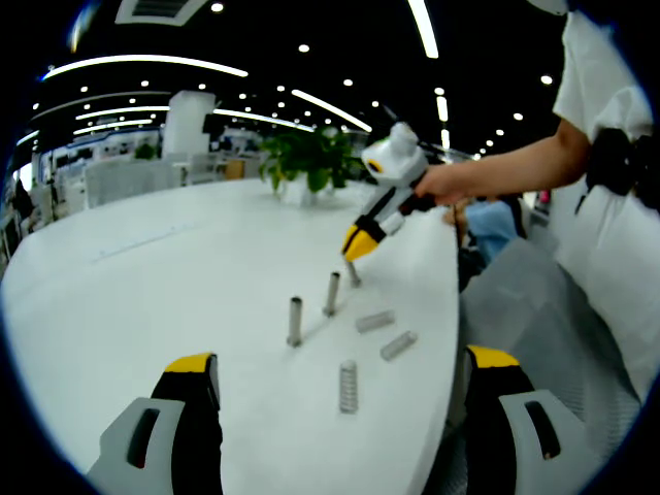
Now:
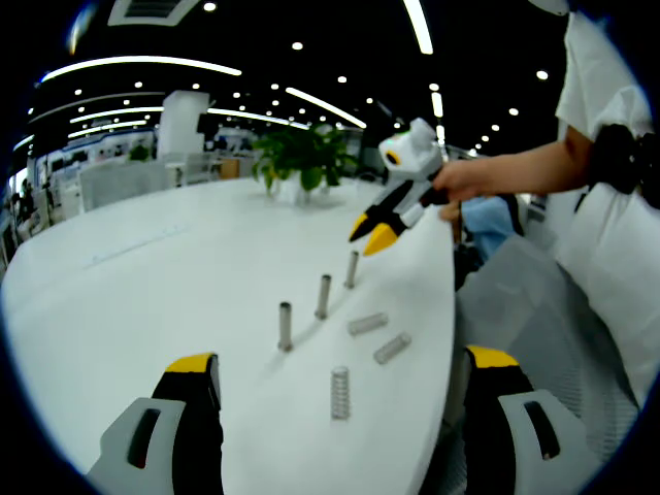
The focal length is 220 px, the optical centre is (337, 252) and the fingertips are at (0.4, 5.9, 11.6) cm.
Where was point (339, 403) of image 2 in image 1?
[348, 397]
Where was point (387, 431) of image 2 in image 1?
[393, 425]
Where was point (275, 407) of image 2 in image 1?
[283, 401]
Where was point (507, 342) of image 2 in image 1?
[510, 343]
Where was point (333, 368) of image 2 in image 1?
[341, 363]
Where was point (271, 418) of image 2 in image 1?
[279, 411]
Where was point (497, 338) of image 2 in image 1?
[500, 339]
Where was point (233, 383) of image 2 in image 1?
[240, 377]
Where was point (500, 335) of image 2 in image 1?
[503, 336]
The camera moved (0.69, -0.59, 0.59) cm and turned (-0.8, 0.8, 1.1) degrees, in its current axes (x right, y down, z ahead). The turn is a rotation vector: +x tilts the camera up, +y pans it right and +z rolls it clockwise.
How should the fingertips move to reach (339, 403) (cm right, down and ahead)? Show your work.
Match in image 1: (348, 397)
Lens distortion: too large to triangulate
Depth ≈ 16.0 cm
Right of the camera ≈ 0.2 cm
Down from the camera ≈ 13.3 cm
From the fingertips = (right, down, depth) − fingertips = (0.2, 13.3, 16.0) − (0.4, 5.9, 11.6) = (-0.2, 7.4, 4.4) cm
Between the fingers? no
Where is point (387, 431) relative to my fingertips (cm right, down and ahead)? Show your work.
Match in image 1: (393, 425)
Lens distortion: too large to triangulate
Depth ≈ 13.6 cm
Right of the camera ≈ 4.2 cm
Down from the camera ≈ 15.2 cm
From the fingertips = (right, down, depth) − fingertips = (4.2, 15.2, 13.6) − (0.4, 5.9, 11.6) = (3.8, 9.3, 2.0) cm
Between the fingers? no
